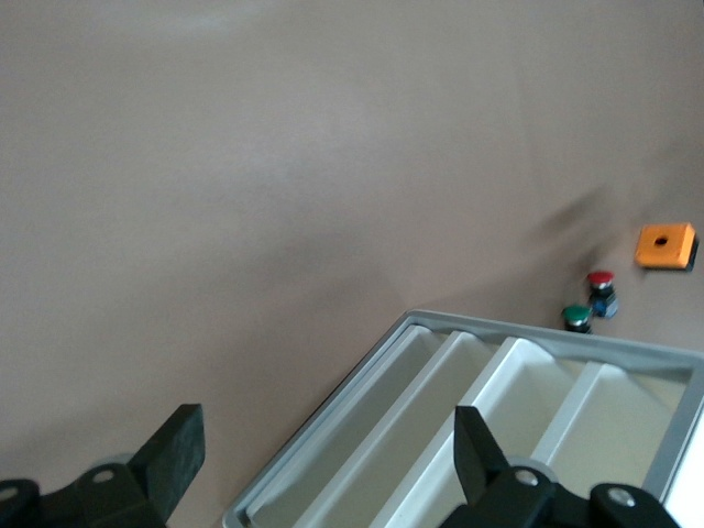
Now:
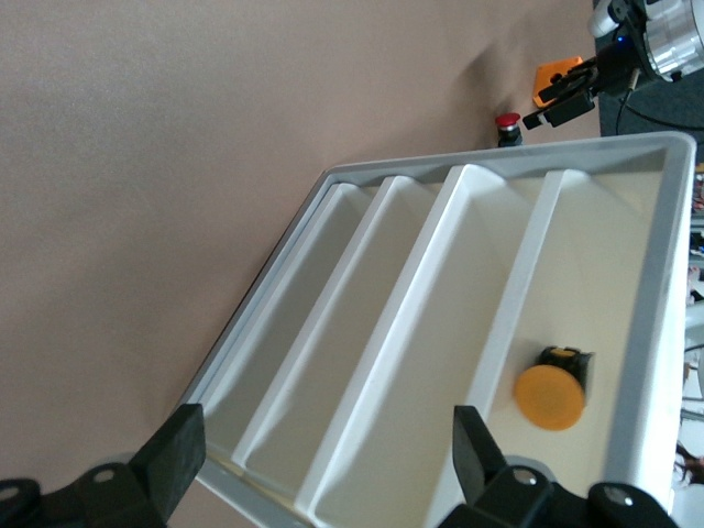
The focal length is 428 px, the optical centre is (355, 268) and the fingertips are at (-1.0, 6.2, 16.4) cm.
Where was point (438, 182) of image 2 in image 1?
[497, 344]
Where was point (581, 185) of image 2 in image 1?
[618, 379]
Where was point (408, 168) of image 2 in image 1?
[473, 328]
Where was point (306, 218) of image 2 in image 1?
[383, 349]
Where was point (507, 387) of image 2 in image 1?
out of view
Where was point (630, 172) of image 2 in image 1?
[663, 378]
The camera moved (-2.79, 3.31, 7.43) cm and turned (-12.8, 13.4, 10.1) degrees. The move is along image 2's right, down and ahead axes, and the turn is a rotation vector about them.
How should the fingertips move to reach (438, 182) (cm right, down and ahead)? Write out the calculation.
Match in image 1: (497, 344)
Lens distortion: small
Without the rotation = (497, 344) rotated by (12.8, -13.4, -10.1) degrees = (394, 230)
Parallax in y = 230 − 182 = 48 px
Pixels from centre = 230 − 268 = -38 px
Depth = (focal length × move down − pixels from centre × move ahead) / parallax = (428 × 3.31 − (-38) × 7.43) / 48 = (1416.68 − (-282.34)) / 48 = 1699.02 / 48 = 35.4 cm
Right of the camera = (x − centre x) × depth / focal length = (438 − 355) × 35.4 / 428 = 6.9 cm
Down from the camera = (y − centre y) × depth / focal length = (182 − 268) × 35.4 / 428 = -7.1 cm
Offset = (right, down, depth) − fingertips = (6.9, -7.1, 35.4) − (-1.0, 6.2, 16.4) = (7.9, -13.3, 19.0) cm
Between the fingers? no
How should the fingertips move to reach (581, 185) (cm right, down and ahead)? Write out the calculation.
Match in image 1: (618, 379)
Lens distortion: small
Without the rotation = (618, 379) rotated by (12.8, -13.4, -10.1) degrees = (497, 241)
Parallax in x = 497 − 581 = -84 px
Pixels from centre = 497 − 355 = 142 px
Depth = (focal length × move right − pixels from centre × move ahead) / parallax = (428 × (-2.79) − 142 × 7.43) / (-84) = (-1194.12 − 1055.06) / (-84) = -2249.18 / (-84) = 26.8 cm
Right of the camera ≈ 14.3 cm
Down from the camera ≈ -5.3 cm
Offset = (right, down, depth) − fingertips = (14.3, -5.3, 26.8) − (-1.0, 6.2, 16.4) = (15.3, -11.5, 10.4) cm
Between the fingers? no
